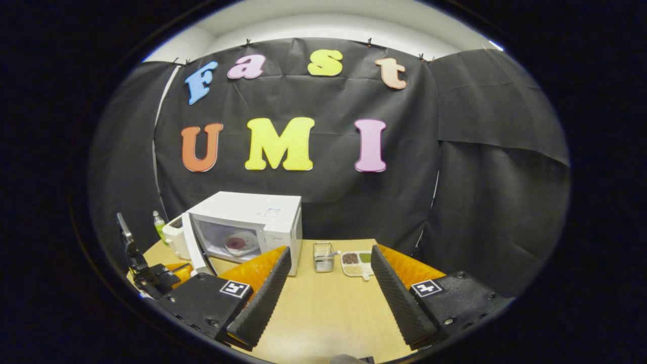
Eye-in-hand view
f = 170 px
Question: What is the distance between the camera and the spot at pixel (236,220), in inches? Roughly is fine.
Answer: I'd estimate 17 in.

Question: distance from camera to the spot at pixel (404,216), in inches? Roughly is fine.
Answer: I'd estimate 34 in.

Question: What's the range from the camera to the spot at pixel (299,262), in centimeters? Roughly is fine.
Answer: Roughly 58 cm.

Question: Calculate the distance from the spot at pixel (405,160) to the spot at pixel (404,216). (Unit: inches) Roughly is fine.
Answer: Somewhere around 15 in.

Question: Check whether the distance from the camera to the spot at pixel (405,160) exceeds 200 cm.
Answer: nope

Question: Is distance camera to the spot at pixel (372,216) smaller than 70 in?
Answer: yep

